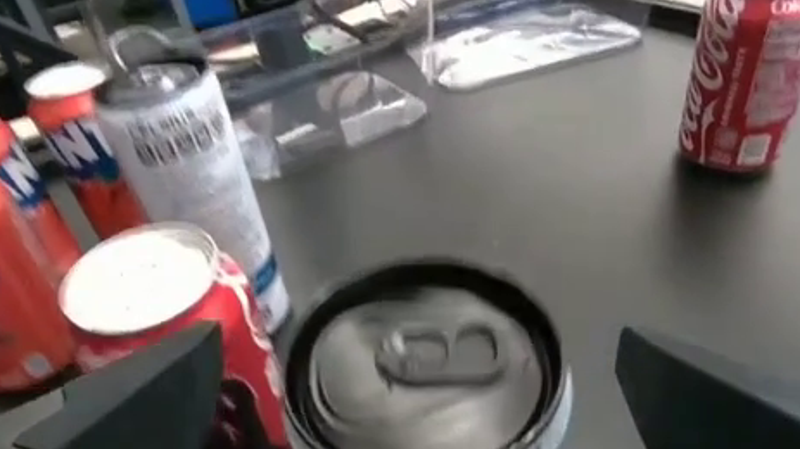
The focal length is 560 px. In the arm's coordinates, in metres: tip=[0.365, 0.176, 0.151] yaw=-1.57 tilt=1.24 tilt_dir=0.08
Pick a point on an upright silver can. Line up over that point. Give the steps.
Upright silver can: pixel (424, 398)
Where the gripper would land: (426, 343)
Error right in the picture ~ -0.002 m
Error up in the picture ~ -0.013 m
Picture right, in the arm's axes = (cos(yaw), sin(yaw)) = (cos(-1.57), sin(-1.57)) = (0.001, -1.000)
Picture up, in the arm's axes = (-sin(yaw), cos(yaw)) = (1.000, 0.001)
Move = error right * picture right + error up * picture up = -0.002 * (0.001, -1.000) + (-0.013) * (1.000, 0.001) = (-0.013, 0.002) m
Goal = tip + move = (0.365, 0.176) + (-0.013, 0.002) = (0.352, 0.178) m
Length of the move = sqrt((-0.013)**2 + 0.002**2) = 0.013 m
Lined up before the move (within 0.02 m)? 0.013 < 0.02, so yes
